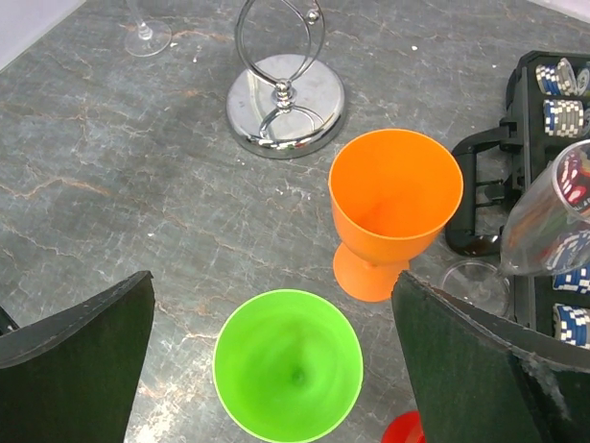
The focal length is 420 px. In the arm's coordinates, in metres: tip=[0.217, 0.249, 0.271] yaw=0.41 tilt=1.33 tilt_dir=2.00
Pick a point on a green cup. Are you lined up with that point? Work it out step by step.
Green cup: at (289, 362)
Where the gripper would land if lowered straight down: (302, 358)
Error right in the picture ≈ -0.010 m
Error up in the picture ≈ -0.003 m
Picture right, in the arm's axes = (cos(yaw), sin(yaw)) = (cos(0.41), sin(0.41)) = (0.917, 0.399)
Picture up, in the arm's axes = (-sin(yaw), cos(yaw)) = (-0.399, 0.917)
Move = error right × picture right + error up × picture up = -0.010 × (0.917, 0.399) + (-0.003) × (-0.399, 0.917) = (-0.008, -0.007) m
Target = tip + move = (0.217, 0.249) + (-0.008, -0.007) = (0.209, 0.242) m
Length of the move = √((-0.008)² + (-0.007)²) = 0.011 m
Lined up (within 0.02 m)? 0.011 < 0.02, so yes
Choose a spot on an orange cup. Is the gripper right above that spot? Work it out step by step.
Orange cup: at (396, 178)
Where the gripper would land if lowered straight down: (302, 358)
Error right in the picture ≈ 0.080 m
Error up in the picture ≈ 0.126 m
Picture right, in the arm's axes = (cos(yaw), sin(yaw)) = (cos(0.41), sin(0.41)) = (0.917, 0.399)
Picture up, in the arm's axes = (-sin(yaw), cos(yaw)) = (-0.399, 0.917)
Move = error right × picture right + error up × picture up = 0.080 × (0.917, 0.399) + 0.126 × (-0.399, 0.917) = (0.023, 0.147) m
Target = tip + move = (0.217, 0.249) + (0.023, 0.147) = (0.240, 0.396) m
Length of the move = √(0.023² + 0.147²) = 0.149 m
Lined up (within 0.02 m)? 0.149 ≥ 0.02, so no
